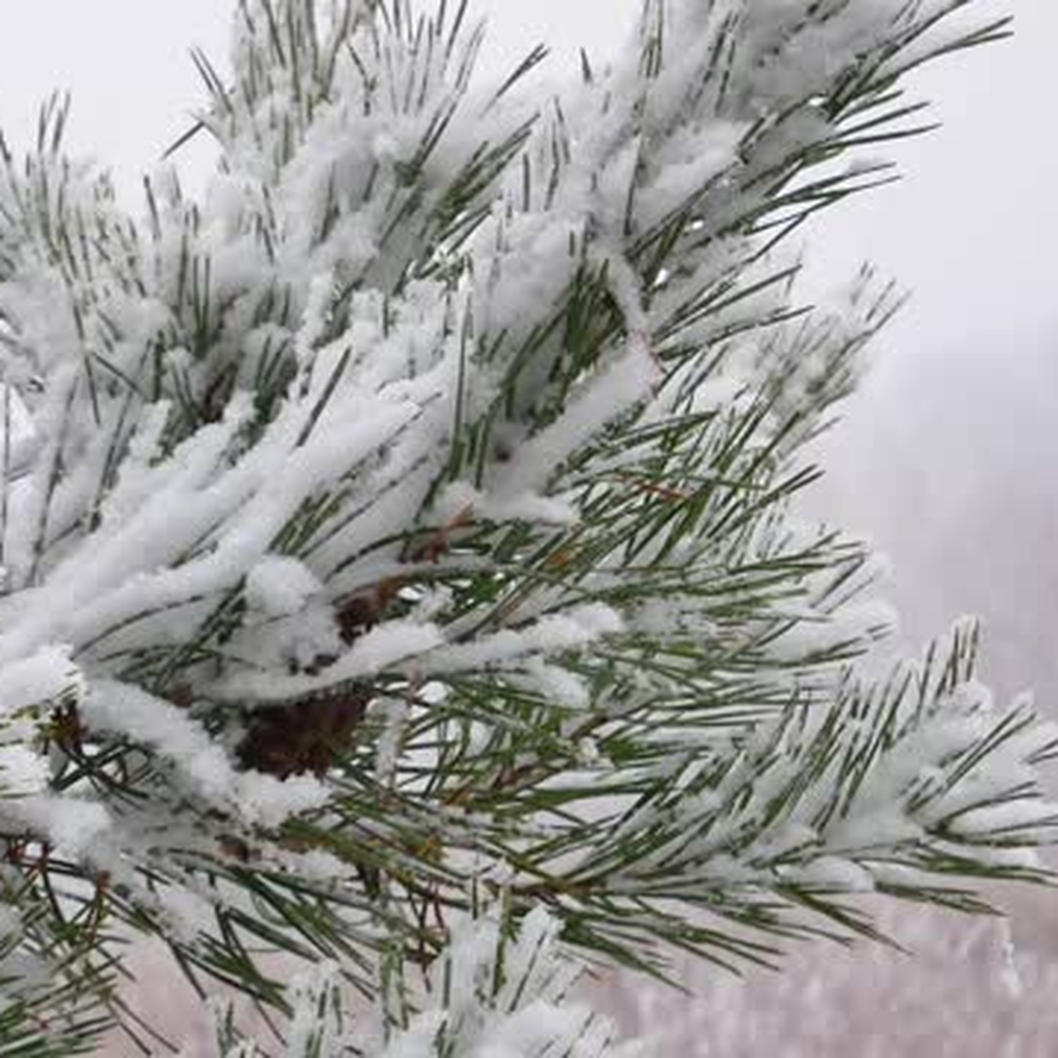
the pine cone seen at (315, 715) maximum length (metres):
0.05
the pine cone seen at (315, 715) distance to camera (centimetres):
54
